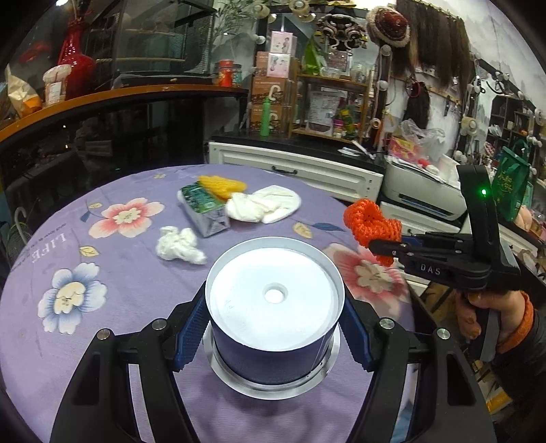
How much further from the lens than point x=177, y=315 is point x=360, y=207?
(A) 73 millimeters
(B) 145 millimeters
B

Quick check: how far is point x=331, y=274 from point x=177, y=315?
(A) 19 millimeters
(B) 37 millimeters
(C) 144 millimeters
(D) 73 millimeters
D

camera to point x=301, y=244 distance pls
(A) 66 millimeters
(B) 169 millimeters
(C) 105 millimeters
C

Please compute the straight-line distance between point x=218, y=316 and point x=304, y=145.
(A) 847 millimeters
(B) 194 millimeters
(C) 406 millimeters
A

Relative to the camera, is point x=386, y=156 farther off than point x=331, y=274?
(A) No
(B) Yes
B

Is point x=218, y=316 at less than 100 millimeters from the camera?
(A) Yes
(B) No
A

